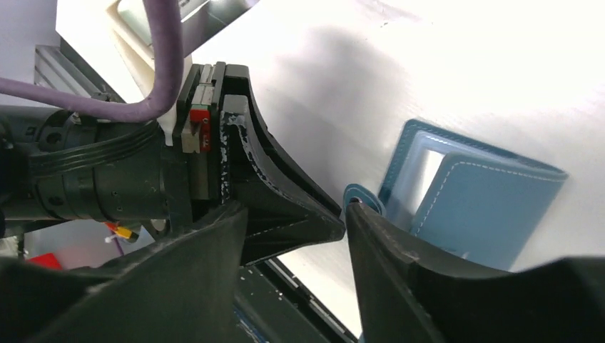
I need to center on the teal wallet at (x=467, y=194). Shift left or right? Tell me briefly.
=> Going by the photo, right.
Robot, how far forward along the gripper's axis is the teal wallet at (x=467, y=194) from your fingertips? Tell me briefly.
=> 16 mm more.
